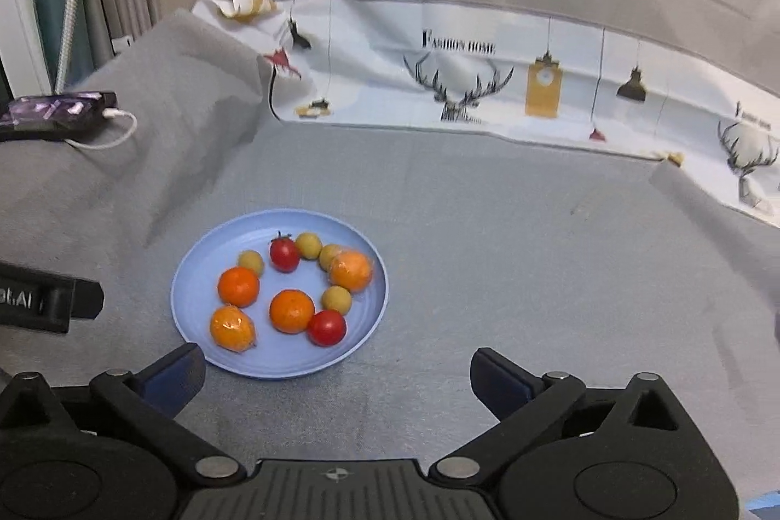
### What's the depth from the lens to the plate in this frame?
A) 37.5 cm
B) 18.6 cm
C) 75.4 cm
A) 37.5 cm

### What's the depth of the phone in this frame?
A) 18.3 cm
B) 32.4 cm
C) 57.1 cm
B) 32.4 cm

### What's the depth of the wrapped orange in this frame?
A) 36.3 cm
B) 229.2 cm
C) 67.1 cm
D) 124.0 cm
A) 36.3 cm

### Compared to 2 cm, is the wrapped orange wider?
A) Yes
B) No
A) Yes

